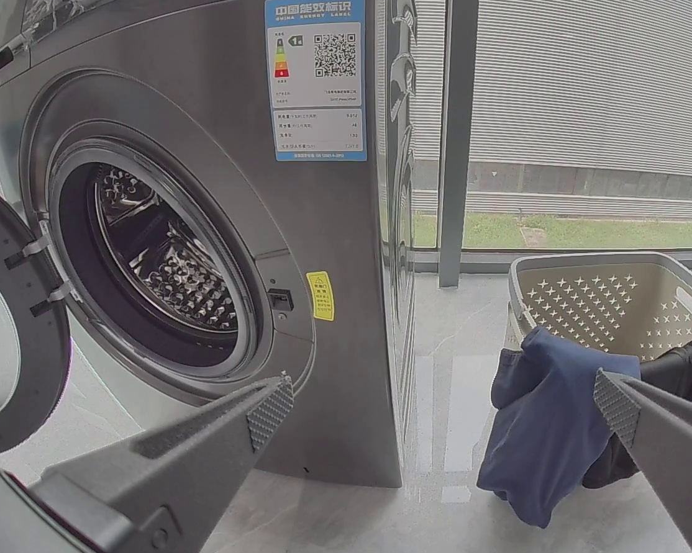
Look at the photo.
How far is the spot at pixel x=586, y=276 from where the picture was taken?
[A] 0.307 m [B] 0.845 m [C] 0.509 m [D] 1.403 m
C
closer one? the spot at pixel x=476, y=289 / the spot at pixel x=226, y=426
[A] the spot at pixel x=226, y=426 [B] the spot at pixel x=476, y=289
A
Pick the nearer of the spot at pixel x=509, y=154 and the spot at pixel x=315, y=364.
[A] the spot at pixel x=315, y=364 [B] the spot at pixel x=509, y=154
A
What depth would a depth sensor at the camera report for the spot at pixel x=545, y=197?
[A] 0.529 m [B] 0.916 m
B
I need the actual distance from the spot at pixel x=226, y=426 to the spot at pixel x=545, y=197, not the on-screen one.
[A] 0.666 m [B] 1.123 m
B
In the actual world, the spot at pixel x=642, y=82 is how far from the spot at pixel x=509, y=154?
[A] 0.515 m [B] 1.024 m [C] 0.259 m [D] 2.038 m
A
